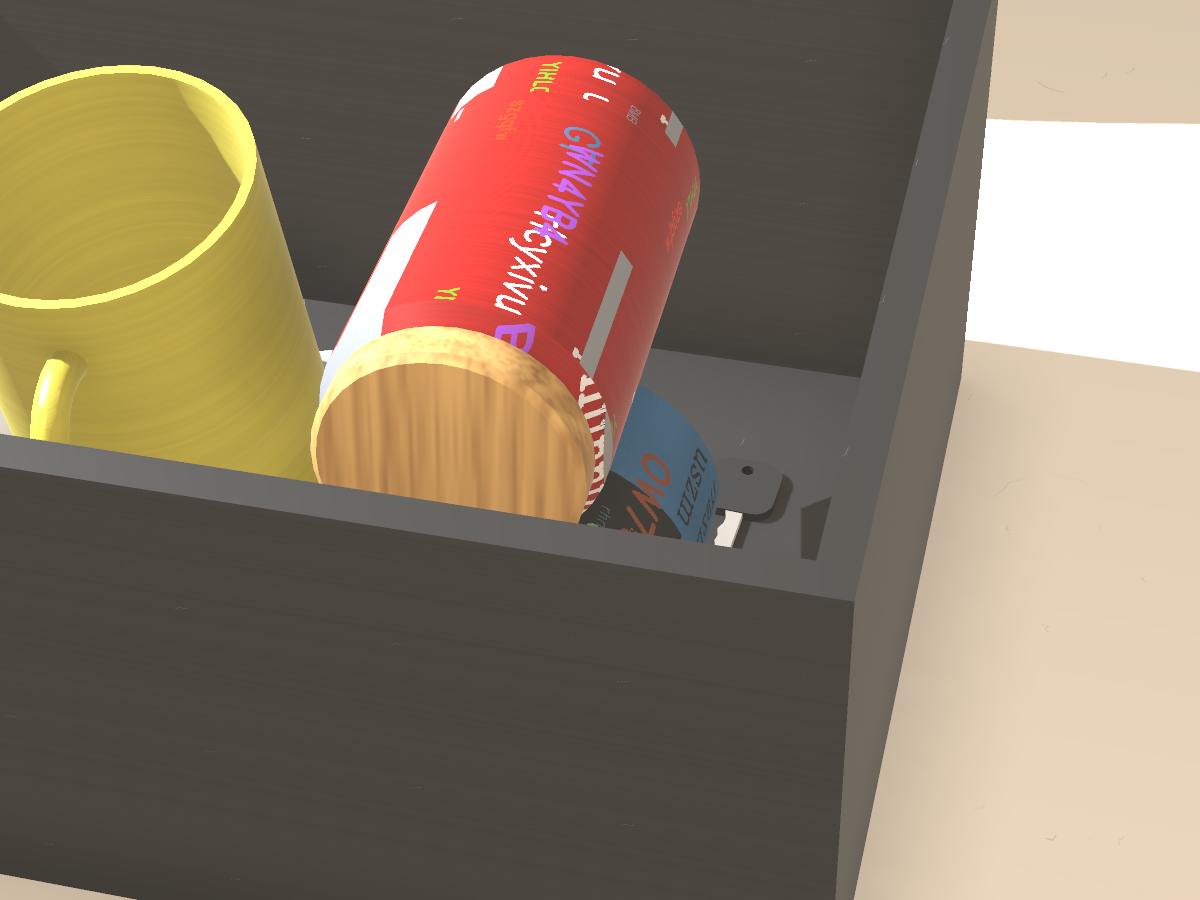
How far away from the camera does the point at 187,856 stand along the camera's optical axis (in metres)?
0.72

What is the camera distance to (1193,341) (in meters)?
0.89

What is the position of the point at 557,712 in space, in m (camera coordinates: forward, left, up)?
(0.635, 0.010, -0.063)

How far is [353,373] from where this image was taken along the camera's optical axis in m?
0.64

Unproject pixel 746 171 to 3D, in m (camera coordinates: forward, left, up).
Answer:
(0.828, -0.046, 0.088)

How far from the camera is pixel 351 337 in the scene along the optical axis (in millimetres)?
658

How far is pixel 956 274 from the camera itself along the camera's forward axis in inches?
30.37

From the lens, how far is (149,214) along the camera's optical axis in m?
0.77

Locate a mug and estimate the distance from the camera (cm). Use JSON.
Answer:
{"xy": [170, 335], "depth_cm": 68.7}

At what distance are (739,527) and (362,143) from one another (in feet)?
0.58

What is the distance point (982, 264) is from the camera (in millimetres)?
921

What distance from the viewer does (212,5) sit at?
2.728 ft

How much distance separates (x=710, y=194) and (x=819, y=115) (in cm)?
5.0

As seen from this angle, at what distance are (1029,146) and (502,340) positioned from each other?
1.255 feet

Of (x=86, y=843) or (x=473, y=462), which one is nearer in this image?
(x=473, y=462)

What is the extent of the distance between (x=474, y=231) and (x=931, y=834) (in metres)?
0.22

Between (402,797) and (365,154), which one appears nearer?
(402,797)

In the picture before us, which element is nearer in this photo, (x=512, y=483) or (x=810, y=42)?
(x=512, y=483)
